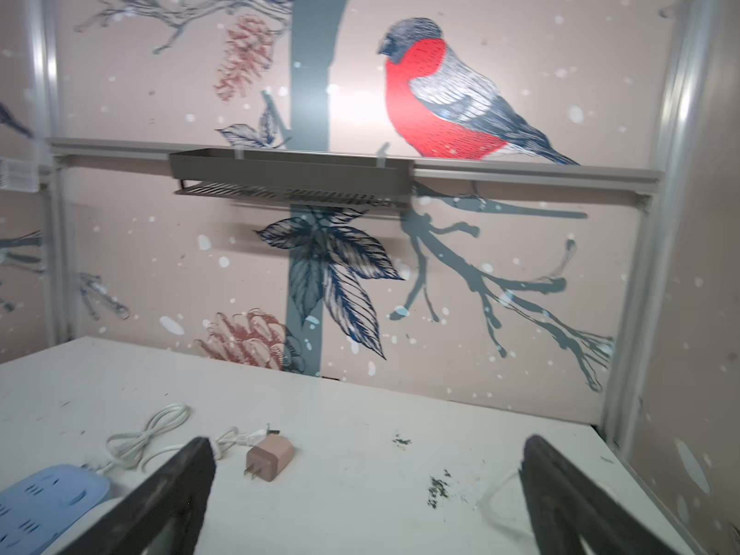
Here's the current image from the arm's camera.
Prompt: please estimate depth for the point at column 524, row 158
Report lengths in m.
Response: 0.563 meters

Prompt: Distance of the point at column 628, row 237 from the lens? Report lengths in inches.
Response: 21.5 inches

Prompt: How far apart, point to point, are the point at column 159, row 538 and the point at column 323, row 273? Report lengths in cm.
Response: 59.4 centimeters

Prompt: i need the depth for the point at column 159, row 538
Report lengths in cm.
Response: 7.5 centimeters

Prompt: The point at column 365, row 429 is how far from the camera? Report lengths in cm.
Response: 50.5 centimeters

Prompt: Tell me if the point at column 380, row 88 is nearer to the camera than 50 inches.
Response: yes

